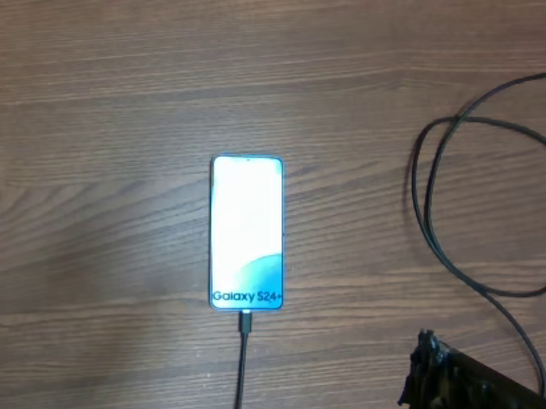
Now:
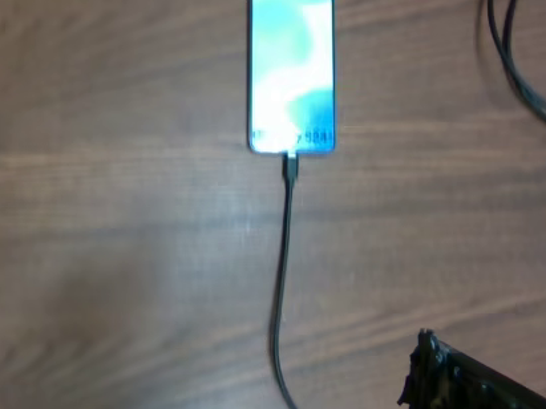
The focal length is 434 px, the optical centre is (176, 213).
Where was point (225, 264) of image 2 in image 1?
[189, 406]
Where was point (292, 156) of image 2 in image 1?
[247, 311]
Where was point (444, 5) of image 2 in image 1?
[377, 173]
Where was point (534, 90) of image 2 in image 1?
[449, 247]
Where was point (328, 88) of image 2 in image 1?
[278, 253]
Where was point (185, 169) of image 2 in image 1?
[155, 323]
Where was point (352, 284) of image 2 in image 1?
out of view
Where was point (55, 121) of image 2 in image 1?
[42, 283]
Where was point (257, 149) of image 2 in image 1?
[217, 308]
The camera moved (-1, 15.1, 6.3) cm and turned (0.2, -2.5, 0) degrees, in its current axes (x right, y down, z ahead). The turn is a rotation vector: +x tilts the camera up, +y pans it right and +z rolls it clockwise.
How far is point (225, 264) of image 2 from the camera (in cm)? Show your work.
In image 1: (189, 406)
Lens distortion: small
Without the rotation = (189, 406) rotated by (-0.2, 2.5, 0) degrees = (208, 408)
Disparity in y = 408 − 264 = 144 px
Pixels from centre = 408 − 213 = 195 px
Depth = (focal length × move down − pixels from centre × move ahead) ÷ disparity = (434 × 15.1 − 195 × 6.3) ÷ 144 = (6553.4 − 1228.5) ÷ 144 = 5324.9 ÷ 144 = 37.0 cm
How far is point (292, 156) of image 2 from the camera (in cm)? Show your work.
In image 1: (247, 311)
Lens distortion: small
Without the rotation = (247, 311) rotated by (-0.2, 2.5, 0) degrees = (267, 313)
Disparity in y = 313 − 156 = 157 px
Pixels from centre = 313 − 213 = 100 px
Depth = (focal length × move down − pixels from centre × move ahead) ÷ disparity = (434 × 15.1 − 100 × 6.3) ÷ 157 = (6553.4 − 630) ÷ 157 = 5923.4 ÷ 157 = 37.7 cm
